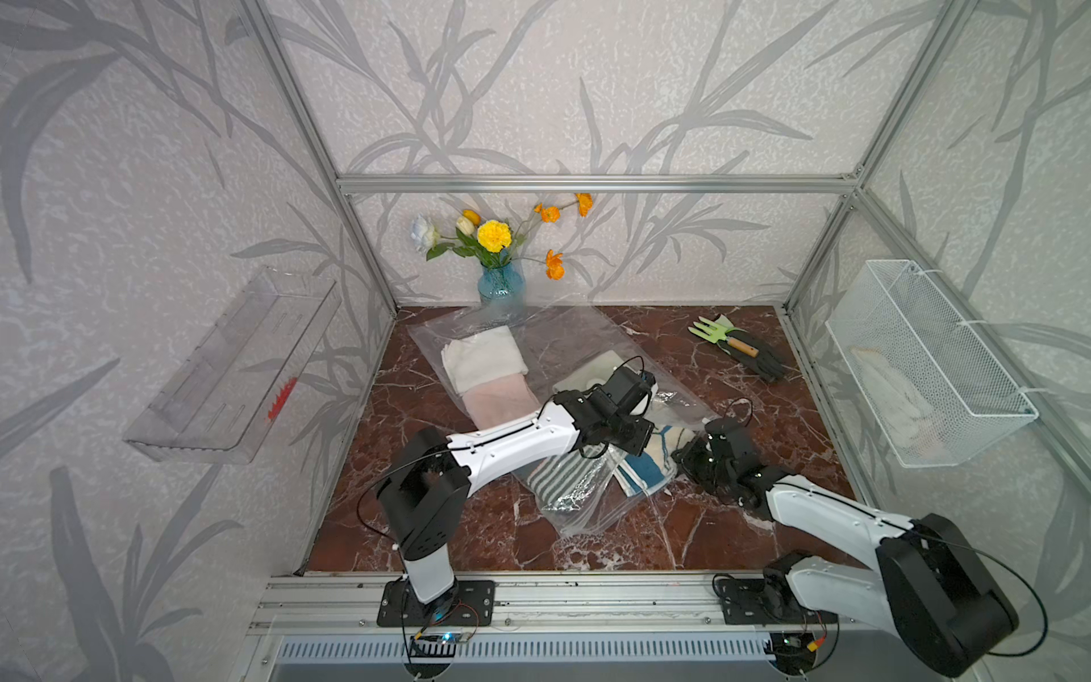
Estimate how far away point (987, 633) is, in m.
0.412
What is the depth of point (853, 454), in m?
0.988
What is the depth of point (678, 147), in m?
0.922
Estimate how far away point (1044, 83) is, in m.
0.606
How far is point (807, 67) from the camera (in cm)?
81.0
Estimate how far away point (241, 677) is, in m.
0.694
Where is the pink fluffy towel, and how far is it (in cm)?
(502, 399), 100.6 cm
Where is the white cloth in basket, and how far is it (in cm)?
(913, 424), 73.9 cm
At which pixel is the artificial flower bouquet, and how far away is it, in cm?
(492, 242), 92.2 cm
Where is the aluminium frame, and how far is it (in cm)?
(856, 191), 95.6 cm
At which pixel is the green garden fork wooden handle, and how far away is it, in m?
(735, 344), 1.119 m
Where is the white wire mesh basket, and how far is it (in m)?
(950, 403), 0.610 m
